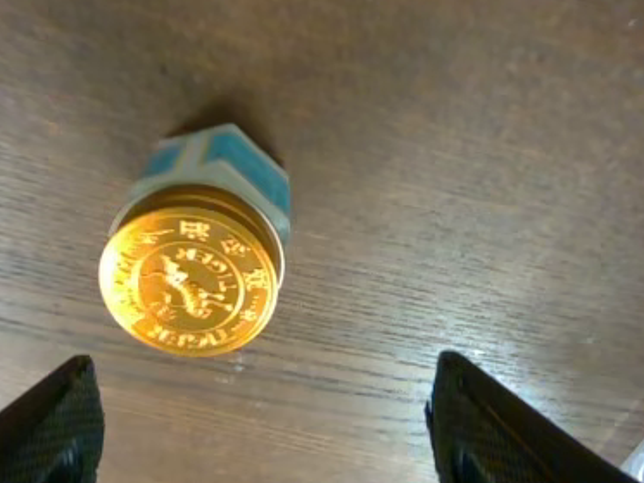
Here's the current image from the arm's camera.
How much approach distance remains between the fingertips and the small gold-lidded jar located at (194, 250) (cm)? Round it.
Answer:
Roughly 3 cm ahead of the tips.
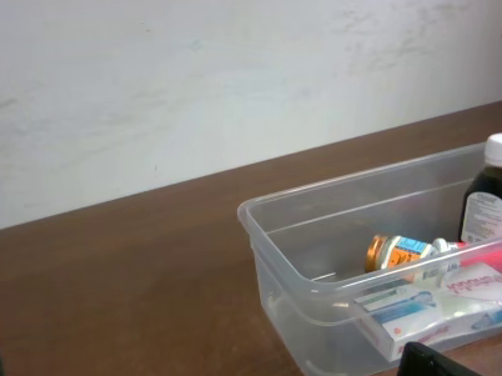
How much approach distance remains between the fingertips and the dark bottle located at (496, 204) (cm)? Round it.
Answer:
Roughly 25 cm ahead of the tips.
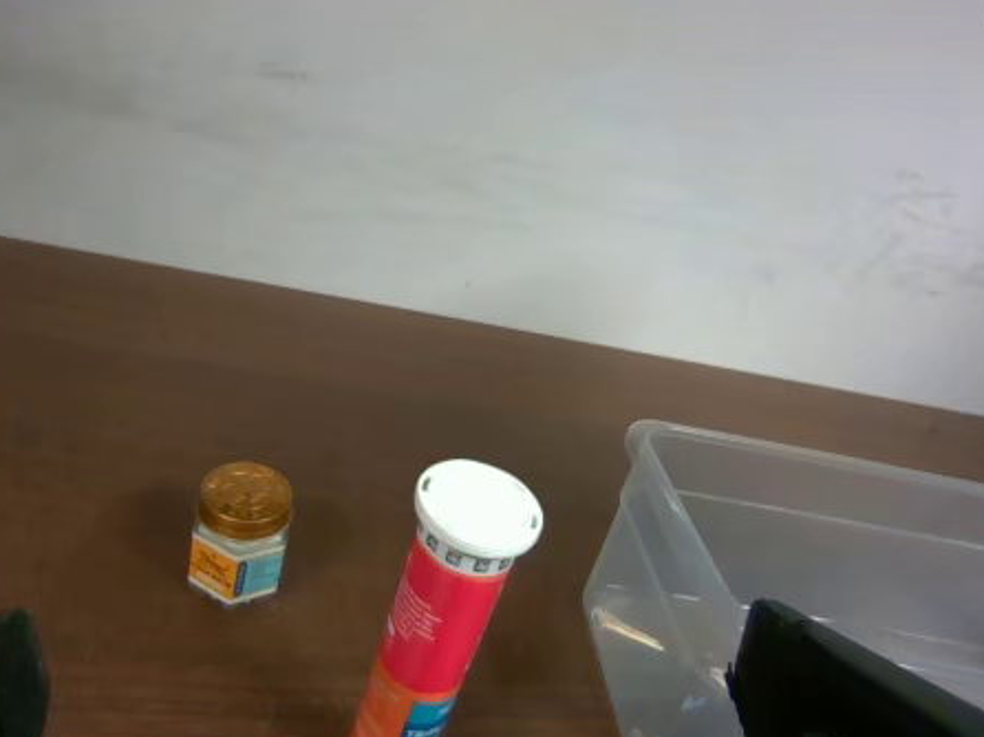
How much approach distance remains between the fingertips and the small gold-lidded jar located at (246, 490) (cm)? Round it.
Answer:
Roughly 18 cm ahead of the tips.
